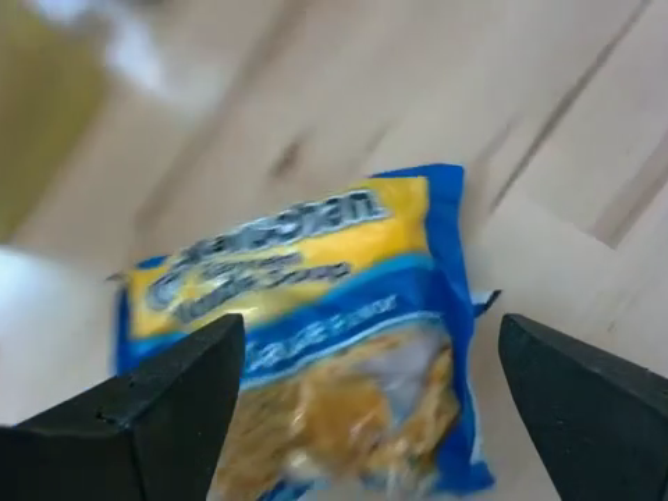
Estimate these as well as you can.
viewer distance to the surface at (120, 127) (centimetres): 22
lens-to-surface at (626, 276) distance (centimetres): 16
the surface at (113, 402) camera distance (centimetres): 6
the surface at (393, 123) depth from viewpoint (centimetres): 19
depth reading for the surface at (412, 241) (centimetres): 15
